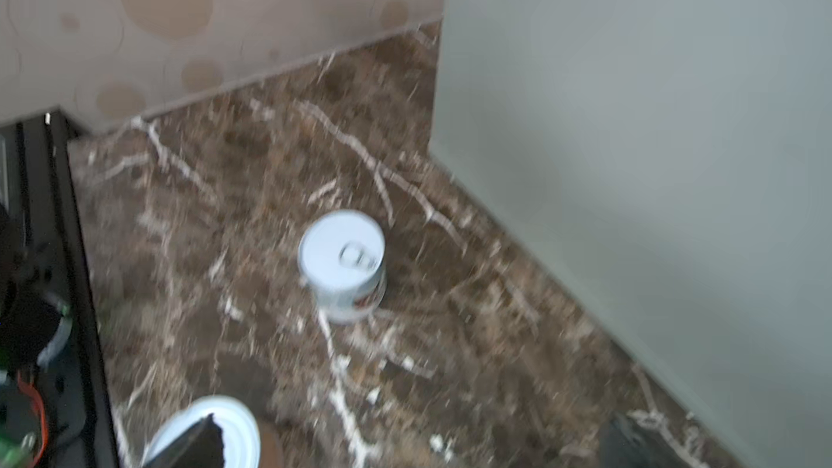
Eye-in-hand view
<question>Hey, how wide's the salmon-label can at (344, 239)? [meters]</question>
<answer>~0.072m</answer>
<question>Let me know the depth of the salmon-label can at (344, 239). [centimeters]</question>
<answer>~35.2cm</answer>
